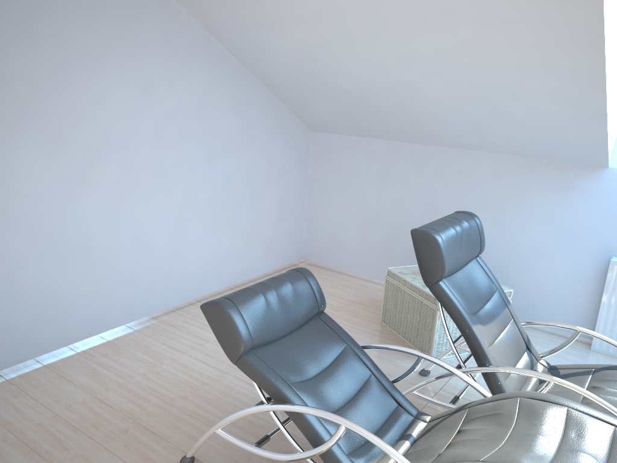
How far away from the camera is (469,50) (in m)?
3.35

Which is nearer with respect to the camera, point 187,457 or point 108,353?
point 187,457

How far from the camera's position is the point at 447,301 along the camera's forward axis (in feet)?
9.51

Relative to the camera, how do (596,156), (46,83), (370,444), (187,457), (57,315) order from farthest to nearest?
(596,156) → (57,315) → (46,83) → (187,457) → (370,444)

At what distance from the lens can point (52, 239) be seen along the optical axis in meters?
3.60

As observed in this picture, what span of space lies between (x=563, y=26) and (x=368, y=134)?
2614 mm

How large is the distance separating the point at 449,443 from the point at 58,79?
3106 mm

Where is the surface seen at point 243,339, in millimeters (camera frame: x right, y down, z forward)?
(-303, 501, 2477)

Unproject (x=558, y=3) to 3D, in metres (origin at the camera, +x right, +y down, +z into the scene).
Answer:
(1.26, -1.15, 2.70)

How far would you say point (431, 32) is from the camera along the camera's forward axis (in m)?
3.30

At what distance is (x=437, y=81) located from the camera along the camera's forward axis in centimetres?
385

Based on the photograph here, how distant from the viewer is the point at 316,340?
2836mm

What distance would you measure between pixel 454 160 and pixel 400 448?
310 centimetres

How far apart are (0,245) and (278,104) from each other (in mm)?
2857

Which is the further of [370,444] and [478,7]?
[478,7]

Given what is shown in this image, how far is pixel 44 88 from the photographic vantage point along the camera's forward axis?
3.35m

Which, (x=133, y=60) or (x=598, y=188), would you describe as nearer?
(x=133, y=60)

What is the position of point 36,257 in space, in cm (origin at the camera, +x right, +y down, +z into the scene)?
(-180, 17, 353)

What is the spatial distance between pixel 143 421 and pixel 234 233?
227 cm

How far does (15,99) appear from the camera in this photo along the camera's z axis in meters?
3.23

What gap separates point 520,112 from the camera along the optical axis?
3.89 metres

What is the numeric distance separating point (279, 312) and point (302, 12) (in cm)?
206

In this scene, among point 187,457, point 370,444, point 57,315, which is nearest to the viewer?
point 370,444
